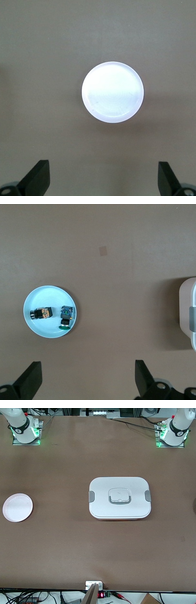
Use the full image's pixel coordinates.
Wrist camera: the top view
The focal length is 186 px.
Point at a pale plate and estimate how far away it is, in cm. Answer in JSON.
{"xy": [112, 92], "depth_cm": 56.5}
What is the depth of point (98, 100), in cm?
57.3
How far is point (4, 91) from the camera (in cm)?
58.2
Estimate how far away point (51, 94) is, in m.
0.579
